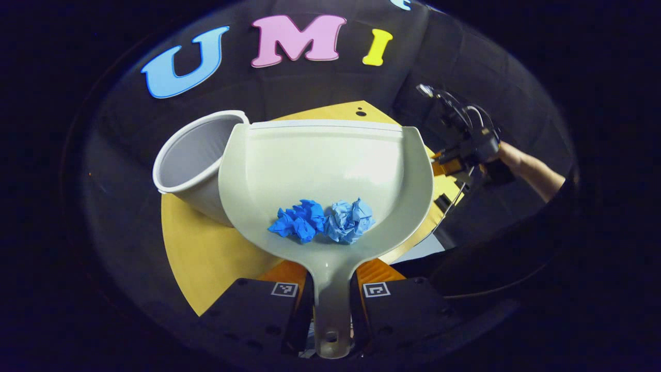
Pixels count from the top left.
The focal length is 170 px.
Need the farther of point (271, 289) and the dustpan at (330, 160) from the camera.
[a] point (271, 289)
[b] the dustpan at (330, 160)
b
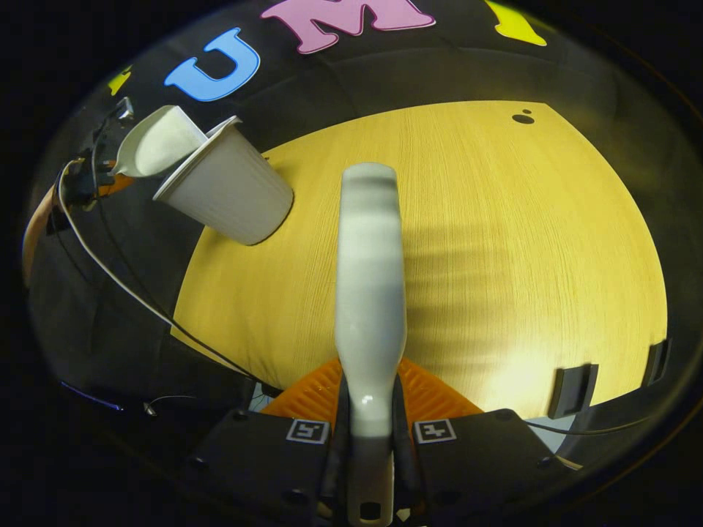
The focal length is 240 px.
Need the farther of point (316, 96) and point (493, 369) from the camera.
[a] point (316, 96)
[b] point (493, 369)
a
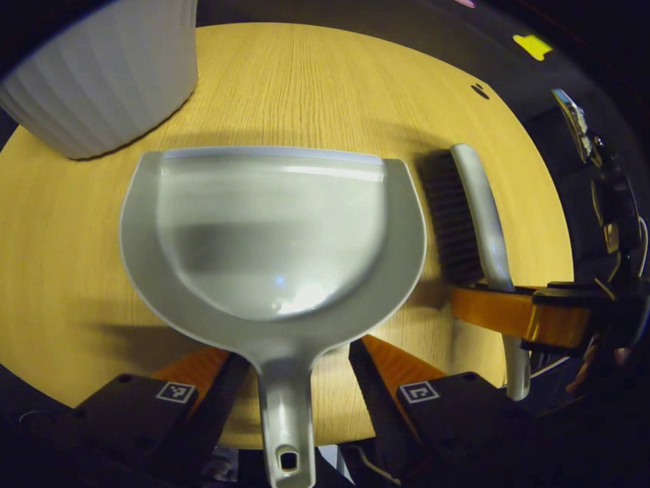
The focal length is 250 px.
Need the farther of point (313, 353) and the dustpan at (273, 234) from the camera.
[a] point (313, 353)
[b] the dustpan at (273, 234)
b
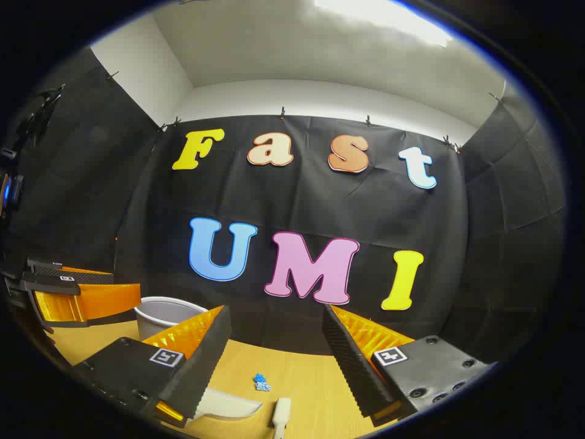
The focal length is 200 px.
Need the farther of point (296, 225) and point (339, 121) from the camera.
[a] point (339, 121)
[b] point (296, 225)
a
